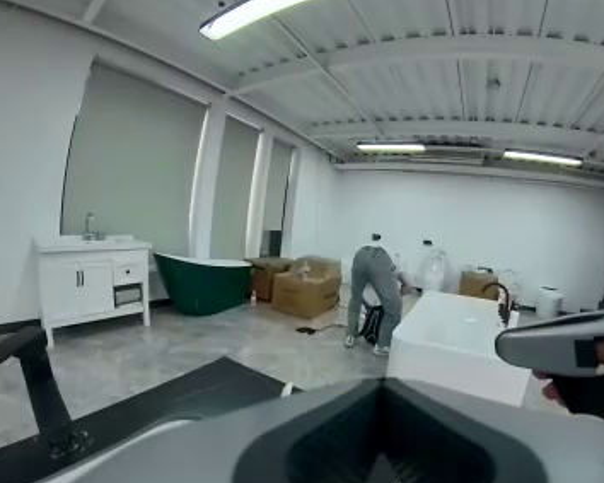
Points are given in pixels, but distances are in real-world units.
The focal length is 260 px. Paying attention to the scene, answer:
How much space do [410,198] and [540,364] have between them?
16.892ft

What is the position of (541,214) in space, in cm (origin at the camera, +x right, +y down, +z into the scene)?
(416.2, -56.7, 326.2)

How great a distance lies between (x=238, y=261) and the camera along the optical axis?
12.007 ft

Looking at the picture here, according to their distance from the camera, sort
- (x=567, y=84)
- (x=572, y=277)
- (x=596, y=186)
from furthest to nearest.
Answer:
(x=572, y=277) → (x=596, y=186) → (x=567, y=84)

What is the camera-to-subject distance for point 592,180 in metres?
2.503

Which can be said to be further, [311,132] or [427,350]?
[311,132]

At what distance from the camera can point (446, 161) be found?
404.1 cm

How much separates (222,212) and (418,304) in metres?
2.877

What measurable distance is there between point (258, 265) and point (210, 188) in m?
1.161

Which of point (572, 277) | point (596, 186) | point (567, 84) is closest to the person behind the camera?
point (567, 84)

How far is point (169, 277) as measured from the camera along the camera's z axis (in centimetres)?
266.7

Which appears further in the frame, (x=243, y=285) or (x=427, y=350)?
(x=243, y=285)

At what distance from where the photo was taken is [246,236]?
410.6cm

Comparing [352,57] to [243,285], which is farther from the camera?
[243,285]

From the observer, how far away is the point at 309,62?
8.007 feet

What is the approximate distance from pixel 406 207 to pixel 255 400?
4.950 meters

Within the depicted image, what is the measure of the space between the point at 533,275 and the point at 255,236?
4.905m

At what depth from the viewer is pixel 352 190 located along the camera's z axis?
217.12 inches

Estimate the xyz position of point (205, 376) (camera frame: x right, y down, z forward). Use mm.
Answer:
(-221, 285, 528)

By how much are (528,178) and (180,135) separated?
5.309m

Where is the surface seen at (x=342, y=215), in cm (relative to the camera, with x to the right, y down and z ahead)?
(86.8, -57.4, 564.3)

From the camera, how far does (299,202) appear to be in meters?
4.815

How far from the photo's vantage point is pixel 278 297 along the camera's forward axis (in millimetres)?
3137
